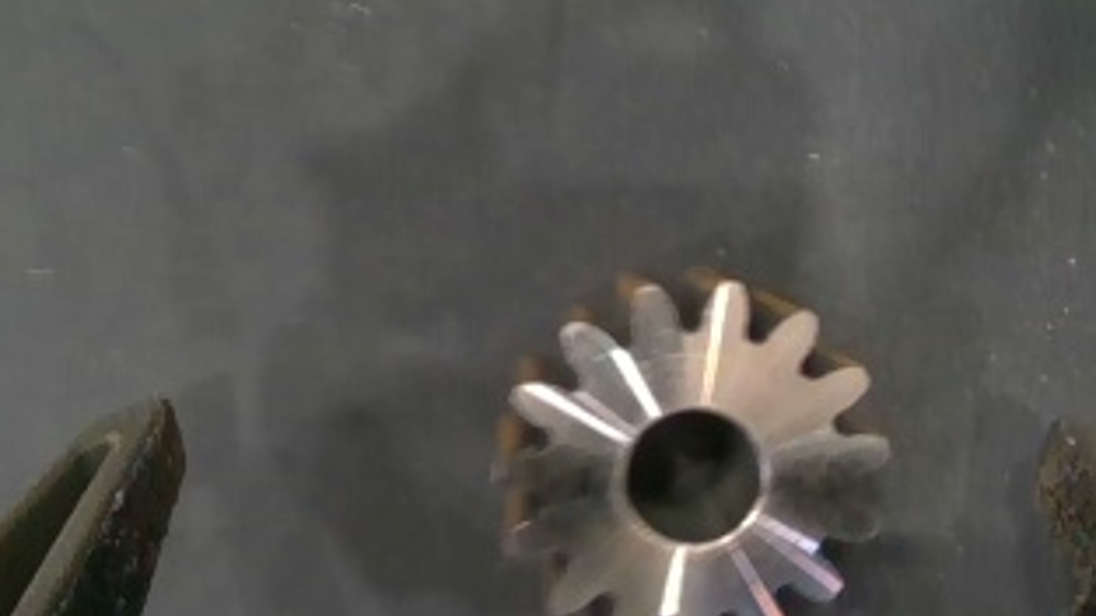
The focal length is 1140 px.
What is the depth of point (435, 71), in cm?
13.5
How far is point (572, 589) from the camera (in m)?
0.14
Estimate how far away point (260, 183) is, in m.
0.14
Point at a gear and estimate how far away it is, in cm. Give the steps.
Position in the image: (691, 481)
Opposite edges: (509, 479), (880, 463)
Size in the image = √((880 − 509)² + (479 − 463)²) = 371 px
Actual size ≈ 4.4 cm
Depth = focal length × actual size / size in the image = 1140 × 4.4 / 371 = 13.5 cm
